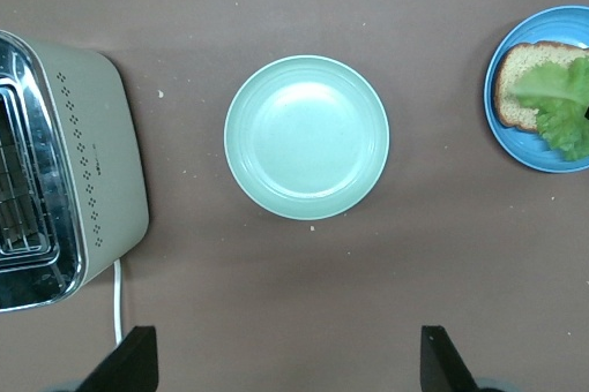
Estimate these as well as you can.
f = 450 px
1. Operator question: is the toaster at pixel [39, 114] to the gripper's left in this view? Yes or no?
yes
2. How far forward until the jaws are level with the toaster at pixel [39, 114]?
21.9 centimetres
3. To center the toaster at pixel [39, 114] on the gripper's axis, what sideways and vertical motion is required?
left: 22.6 centimetres / up: 8.7 centimetres
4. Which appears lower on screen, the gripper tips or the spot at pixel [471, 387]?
the spot at pixel [471, 387]
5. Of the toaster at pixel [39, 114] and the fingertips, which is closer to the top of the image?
the toaster at pixel [39, 114]
